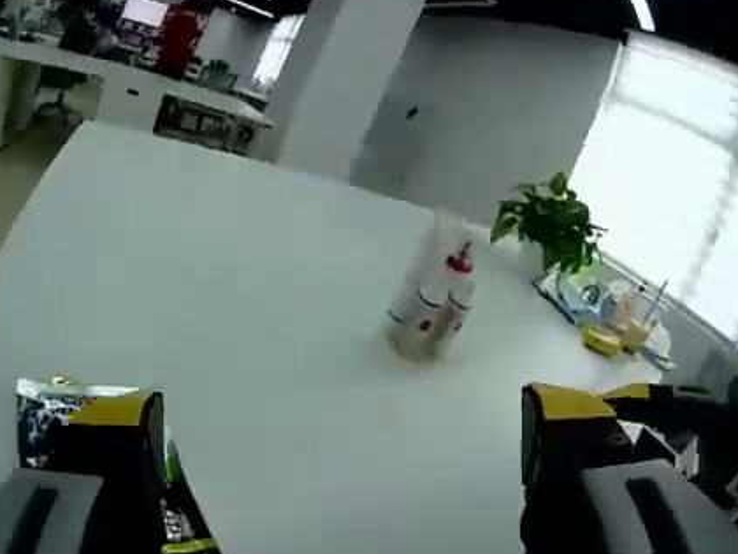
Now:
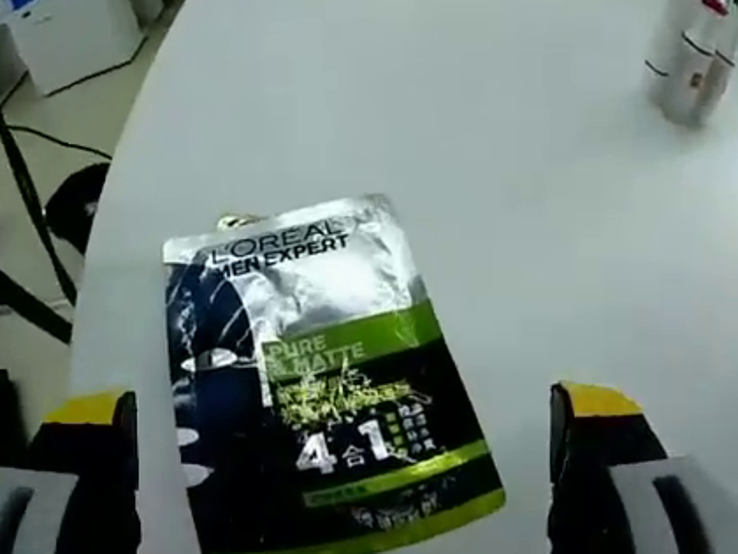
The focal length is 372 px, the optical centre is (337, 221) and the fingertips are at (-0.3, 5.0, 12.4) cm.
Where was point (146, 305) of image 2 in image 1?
[2, 420]
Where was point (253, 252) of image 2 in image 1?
[75, 404]
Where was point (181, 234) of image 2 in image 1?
[29, 378]
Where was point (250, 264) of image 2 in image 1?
[72, 411]
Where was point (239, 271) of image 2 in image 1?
[65, 413]
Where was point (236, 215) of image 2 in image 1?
[64, 377]
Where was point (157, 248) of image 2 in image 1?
[12, 381]
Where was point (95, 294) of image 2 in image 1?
out of view
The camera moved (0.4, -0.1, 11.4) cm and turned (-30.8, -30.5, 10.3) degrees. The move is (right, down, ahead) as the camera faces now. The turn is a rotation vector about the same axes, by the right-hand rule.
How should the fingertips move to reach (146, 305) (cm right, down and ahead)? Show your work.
Same point in image 1: (2, 420)
Lens distortion: too large to triangulate
Depth ≈ 15.7 cm
Right of the camera ≈ -9.1 cm
Down from the camera ≈ 4.0 cm
From the fingertips = (right, down, depth) - fingertips = (-9.1, 4.0, 15.7) - (-0.3, 5.0, 12.4) = (-8.8, -1.0, 3.3) cm
If I closed now, would that point be between the fingertips? no
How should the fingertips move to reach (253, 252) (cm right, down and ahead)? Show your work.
Same point in image 1: (75, 404)
Lens distortion: too large to triangulate
Depth ≈ 16.8 cm
Right of the camera = (x - centre x) × depth / focal length = (253 - 337) × 16.8 / 372 = -3.8 cm
Down from the camera = (y - centre y) × depth / focal length = (252 - 221) × 16.8 / 372 = 1.4 cm
From the fingertips = (right, down, depth) - fingertips = (-3.8, 1.4, 16.8) - (-0.3, 5.0, 12.4) = (-3.5, -3.6, 4.4) cm
If I closed now, would that point be between the fingertips? no
